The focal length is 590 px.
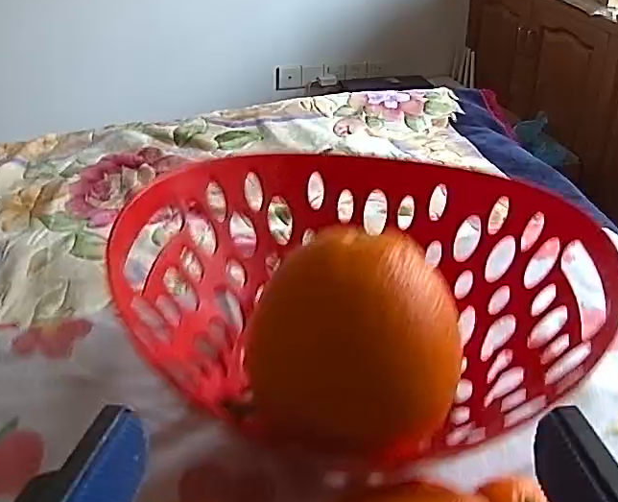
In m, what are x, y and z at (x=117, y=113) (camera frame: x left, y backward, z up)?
(0.675, -1.958, 0.480)

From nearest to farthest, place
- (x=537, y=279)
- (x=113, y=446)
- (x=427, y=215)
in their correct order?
(x=113, y=446) → (x=537, y=279) → (x=427, y=215)

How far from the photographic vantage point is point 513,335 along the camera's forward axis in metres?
0.30

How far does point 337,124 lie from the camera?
49.91 inches

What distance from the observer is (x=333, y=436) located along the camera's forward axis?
18.6 cm

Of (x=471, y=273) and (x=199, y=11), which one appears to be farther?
(x=199, y=11)

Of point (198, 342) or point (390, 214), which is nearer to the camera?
point (198, 342)

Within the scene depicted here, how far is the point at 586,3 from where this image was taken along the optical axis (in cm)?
148.5

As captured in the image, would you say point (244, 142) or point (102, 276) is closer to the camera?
point (102, 276)

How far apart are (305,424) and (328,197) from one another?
20.6cm

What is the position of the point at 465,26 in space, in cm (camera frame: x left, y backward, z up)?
(-60.2, -212.8, 87.9)

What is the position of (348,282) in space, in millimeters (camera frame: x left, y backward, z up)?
(-12, -183, -10)

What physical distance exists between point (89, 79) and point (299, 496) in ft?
6.20

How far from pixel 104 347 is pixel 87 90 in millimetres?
1764

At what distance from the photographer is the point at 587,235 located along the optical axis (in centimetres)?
28.7

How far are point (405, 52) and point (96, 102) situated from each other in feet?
3.77

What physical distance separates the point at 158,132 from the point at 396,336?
44.37 inches

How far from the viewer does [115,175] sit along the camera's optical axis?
108.0cm

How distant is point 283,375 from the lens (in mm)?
187

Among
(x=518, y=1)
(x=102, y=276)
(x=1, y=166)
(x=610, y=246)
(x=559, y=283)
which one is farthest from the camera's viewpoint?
(x=518, y=1)

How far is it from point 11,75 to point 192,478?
6.207 ft

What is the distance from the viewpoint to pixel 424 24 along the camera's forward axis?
208.9 centimetres

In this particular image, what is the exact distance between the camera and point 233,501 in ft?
0.86
